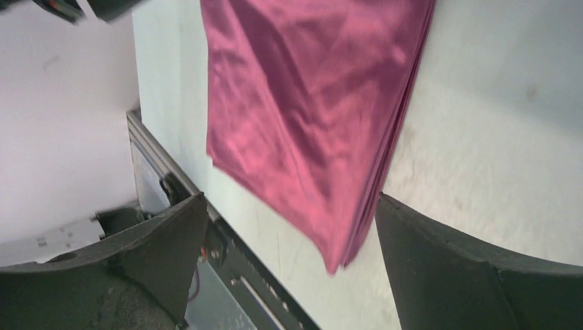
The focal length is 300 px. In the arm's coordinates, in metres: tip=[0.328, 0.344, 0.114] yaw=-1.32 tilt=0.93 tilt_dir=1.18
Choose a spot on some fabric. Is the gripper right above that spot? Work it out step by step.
Fabric: pixel (314, 58)
Going straight down, the gripper lands at: (391, 152)
Gap right in the image ≈ -0.076 m
Gap up in the image ≈ 0.061 m
Image right, in the arm's axes = (cos(yaw), sin(yaw)) = (cos(-1.32), sin(-1.32)) = (0.248, -0.969)
Image up, in the arm's axes = (-sin(yaw), cos(yaw)) = (0.969, 0.248)
Move = gap right × image right + gap up × image up = -0.076 × (0.248, -0.969) + 0.061 × (0.969, 0.248) = (0.040, 0.089) m
New position = tip + move = (0.328, 0.344) + (0.040, 0.089) = (0.368, 0.433) m
Length of the move = √(0.040² + 0.089²) = 0.098 m
Lined up (within 0.02 m)? 0.098 ≥ 0.02, so no
